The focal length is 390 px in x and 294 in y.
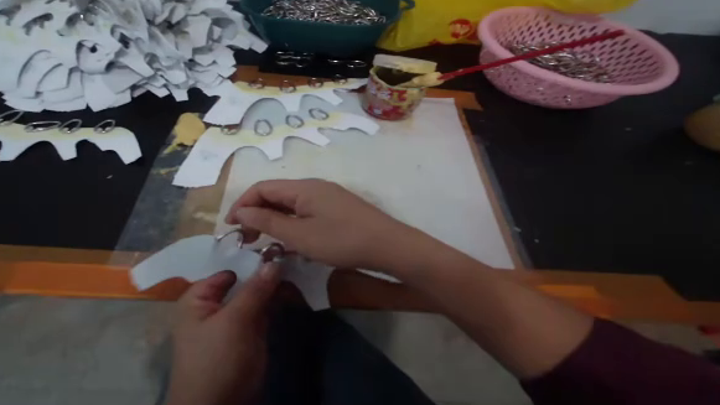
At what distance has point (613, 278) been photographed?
40.1 cm

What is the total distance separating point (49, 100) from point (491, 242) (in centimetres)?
50.0

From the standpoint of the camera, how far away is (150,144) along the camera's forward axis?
1.232 ft

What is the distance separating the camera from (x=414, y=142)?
44.7 centimetres

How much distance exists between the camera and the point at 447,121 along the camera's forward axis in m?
0.477

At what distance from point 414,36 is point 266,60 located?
0.220 metres

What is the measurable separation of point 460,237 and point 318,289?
0.156 m

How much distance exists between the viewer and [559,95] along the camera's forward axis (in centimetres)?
48.0

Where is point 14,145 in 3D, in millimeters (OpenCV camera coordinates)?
(-351, -72, 340)

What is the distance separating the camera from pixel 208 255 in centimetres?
27.0

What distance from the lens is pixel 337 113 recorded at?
44.8cm

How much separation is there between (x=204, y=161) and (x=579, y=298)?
0.366 m

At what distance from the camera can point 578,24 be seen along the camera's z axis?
554mm

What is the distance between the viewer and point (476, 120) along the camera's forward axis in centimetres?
49.0

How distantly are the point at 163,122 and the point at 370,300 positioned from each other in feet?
1.025

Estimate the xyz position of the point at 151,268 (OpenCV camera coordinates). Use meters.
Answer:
(-0.143, 0.059, 0.266)

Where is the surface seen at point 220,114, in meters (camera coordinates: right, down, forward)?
(-0.157, -0.129, 0.403)
